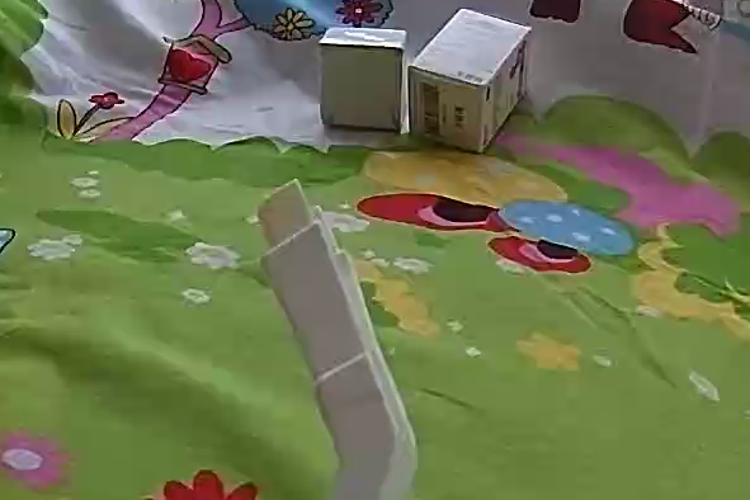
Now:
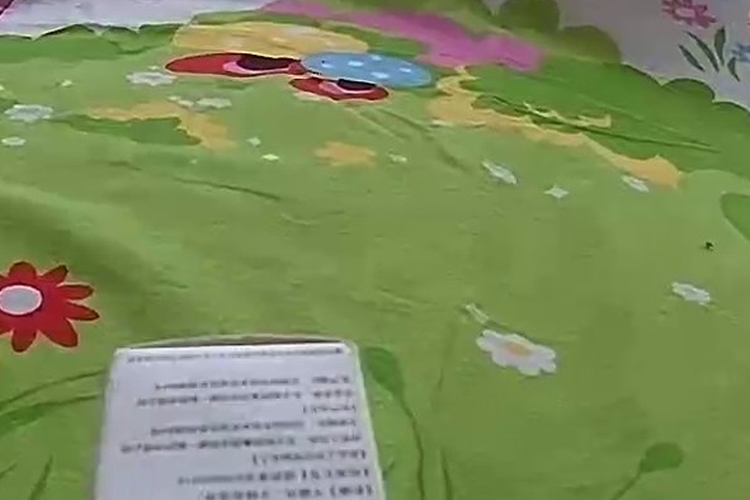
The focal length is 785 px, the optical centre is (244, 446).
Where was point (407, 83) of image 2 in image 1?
[609, 249]
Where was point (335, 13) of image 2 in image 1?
[532, 145]
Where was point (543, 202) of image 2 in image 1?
[745, 428]
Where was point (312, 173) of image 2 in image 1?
[515, 378]
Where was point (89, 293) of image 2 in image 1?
out of view
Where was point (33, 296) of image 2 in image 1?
out of view
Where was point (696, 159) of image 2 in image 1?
out of view
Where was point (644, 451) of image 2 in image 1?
out of view
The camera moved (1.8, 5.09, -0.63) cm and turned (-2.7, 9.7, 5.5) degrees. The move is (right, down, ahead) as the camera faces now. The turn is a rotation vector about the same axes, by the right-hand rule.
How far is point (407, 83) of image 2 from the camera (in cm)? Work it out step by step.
In image 1: (609, 249)
Lens distortion: too large to triangulate
Depth by eye ≈ 30.1 cm
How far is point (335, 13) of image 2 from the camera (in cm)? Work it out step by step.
In image 1: (532, 145)
Lens distortion: too large to triangulate
Depth by eye ≈ 36.3 cm
